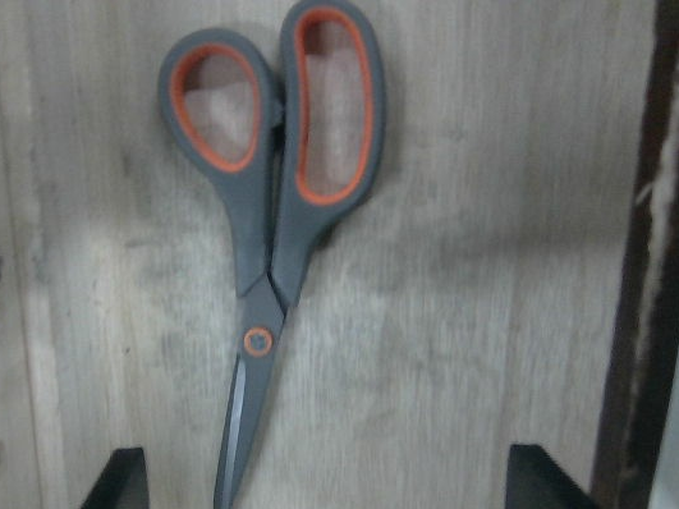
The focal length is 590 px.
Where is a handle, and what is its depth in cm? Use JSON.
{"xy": [308, 211], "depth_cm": 20.2}
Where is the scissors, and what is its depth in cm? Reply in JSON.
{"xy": [271, 252], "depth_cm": 21.1}
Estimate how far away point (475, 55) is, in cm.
20.1
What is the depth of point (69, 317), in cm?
21.3
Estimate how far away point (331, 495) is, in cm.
23.1
